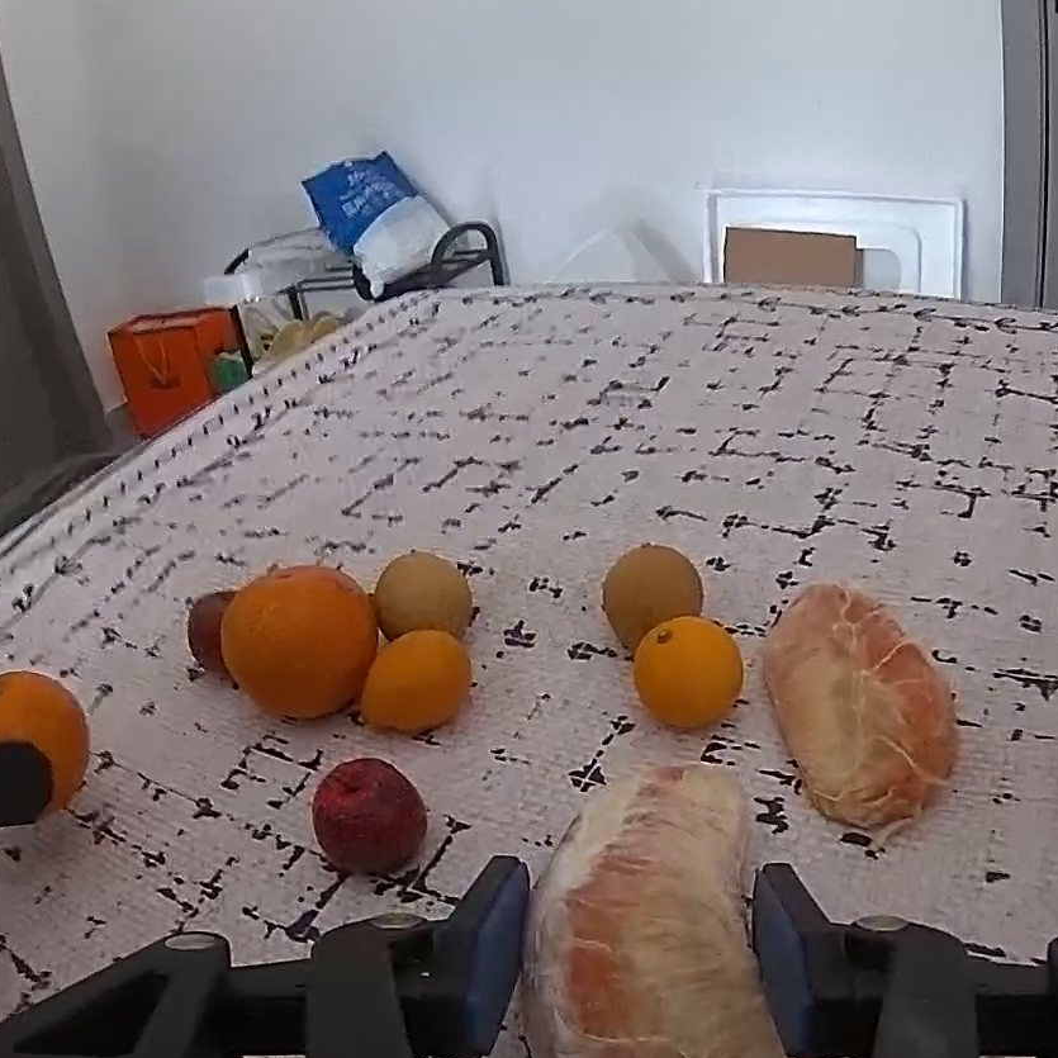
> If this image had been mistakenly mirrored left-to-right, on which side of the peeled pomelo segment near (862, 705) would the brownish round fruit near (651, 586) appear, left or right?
Right.
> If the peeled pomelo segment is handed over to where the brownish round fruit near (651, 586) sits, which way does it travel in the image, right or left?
Left.
